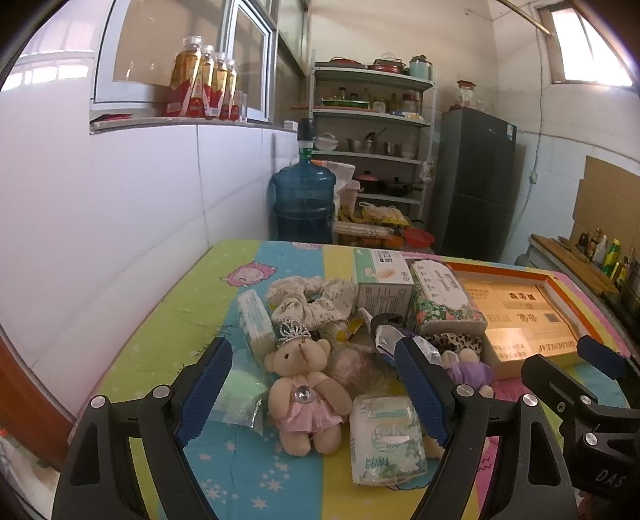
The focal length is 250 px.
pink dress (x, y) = x=305, y=393
